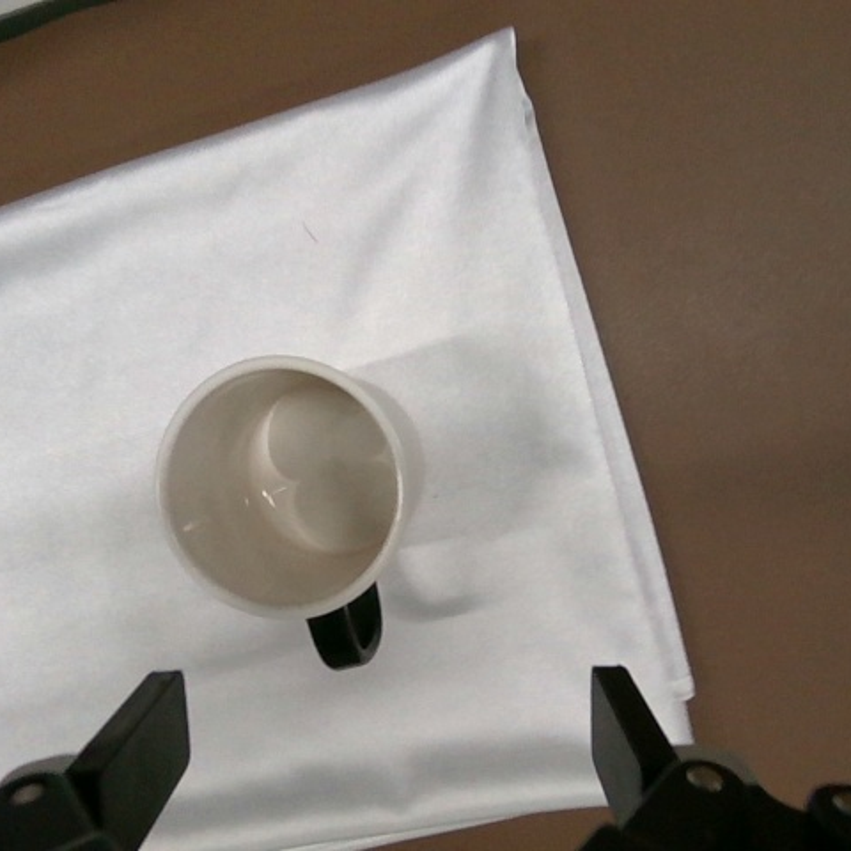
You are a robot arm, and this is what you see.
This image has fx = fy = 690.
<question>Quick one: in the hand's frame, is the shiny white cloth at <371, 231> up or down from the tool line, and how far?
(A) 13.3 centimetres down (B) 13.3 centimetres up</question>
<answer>(B) 13.3 centimetres up</answer>
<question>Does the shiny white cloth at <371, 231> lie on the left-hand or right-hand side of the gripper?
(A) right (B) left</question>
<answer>(B) left</answer>
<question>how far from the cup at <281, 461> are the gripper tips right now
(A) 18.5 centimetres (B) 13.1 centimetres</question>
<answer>(A) 18.5 centimetres</answer>
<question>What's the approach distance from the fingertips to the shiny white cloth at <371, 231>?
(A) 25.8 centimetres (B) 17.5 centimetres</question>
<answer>(B) 17.5 centimetres</answer>
